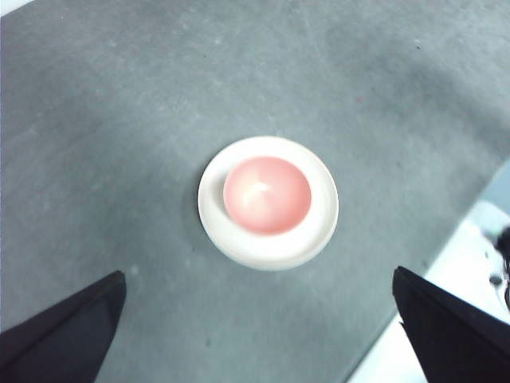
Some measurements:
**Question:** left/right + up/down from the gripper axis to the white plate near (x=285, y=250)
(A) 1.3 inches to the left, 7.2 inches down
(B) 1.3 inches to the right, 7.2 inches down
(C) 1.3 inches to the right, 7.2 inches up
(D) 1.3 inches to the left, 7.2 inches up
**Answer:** (B)

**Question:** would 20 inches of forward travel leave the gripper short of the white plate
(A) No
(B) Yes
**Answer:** (A)

